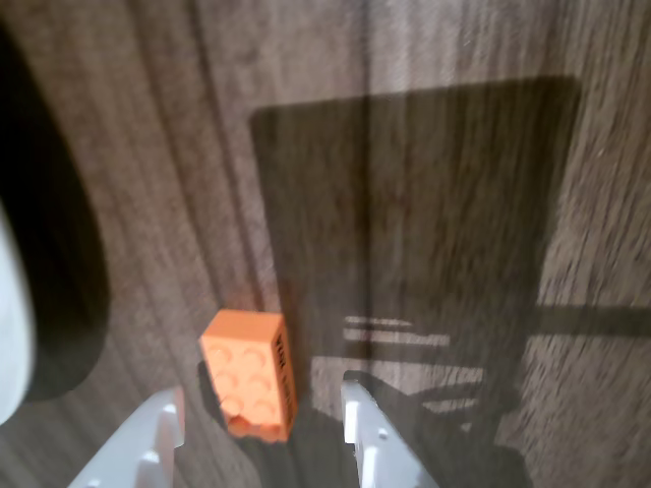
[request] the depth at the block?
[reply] 9.0 centimeters
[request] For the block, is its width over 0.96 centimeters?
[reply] Yes
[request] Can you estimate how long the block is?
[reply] 3.7 centimeters
